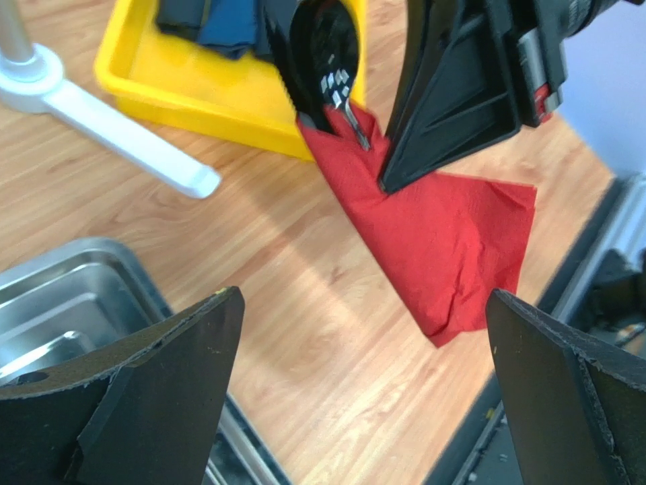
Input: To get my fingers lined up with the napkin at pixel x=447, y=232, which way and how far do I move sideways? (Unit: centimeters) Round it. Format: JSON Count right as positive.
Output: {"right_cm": 5}
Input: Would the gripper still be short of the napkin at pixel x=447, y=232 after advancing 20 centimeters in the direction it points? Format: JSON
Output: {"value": false}
